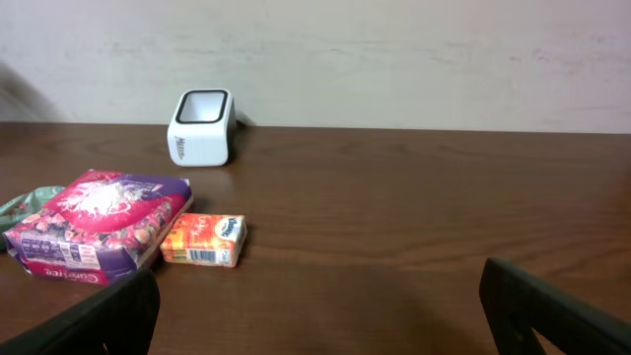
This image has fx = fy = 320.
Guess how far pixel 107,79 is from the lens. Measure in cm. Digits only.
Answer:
59.6
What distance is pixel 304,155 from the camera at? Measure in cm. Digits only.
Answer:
51.3
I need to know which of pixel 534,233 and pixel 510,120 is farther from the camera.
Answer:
pixel 510,120
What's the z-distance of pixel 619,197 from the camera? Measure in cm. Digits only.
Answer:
40.3
